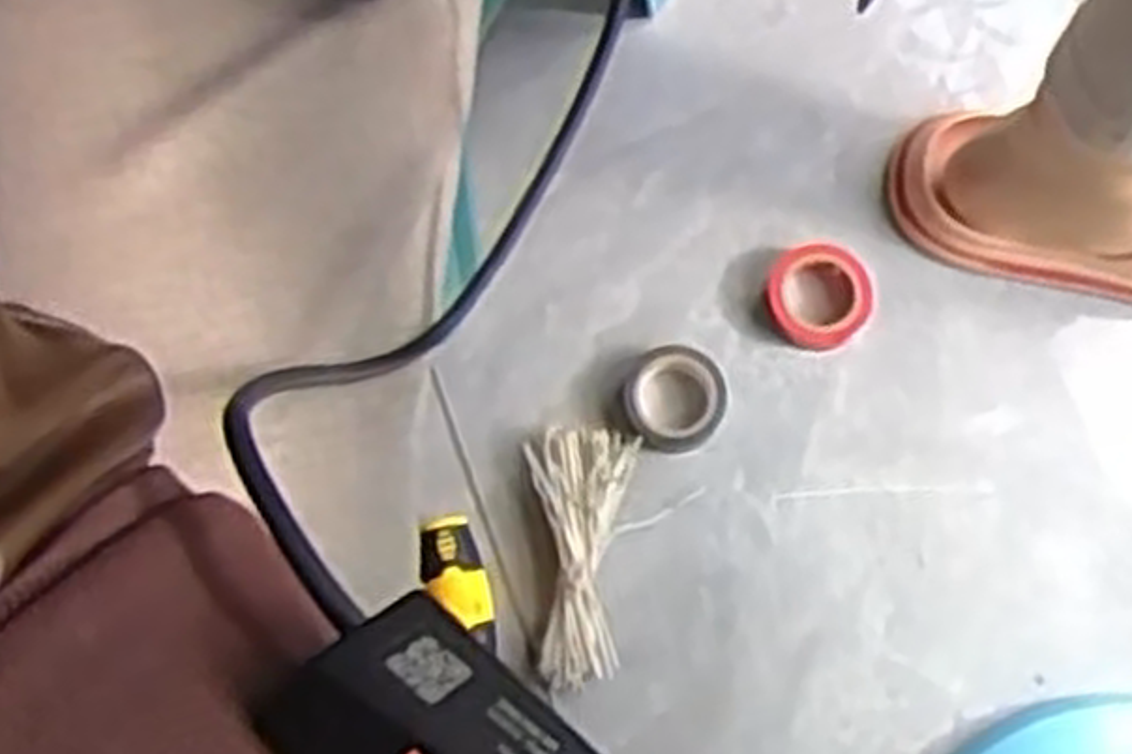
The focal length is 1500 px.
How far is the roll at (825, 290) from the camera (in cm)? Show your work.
Endpoints: (761, 297), (875, 297)
Actual span ~ 6.2 cm
Apparent span = 875 - 761 = 114 px
Distance from the camera = focal length * actual span / apparent span = 1500 * 6.2 / 114 = 81.6 cm
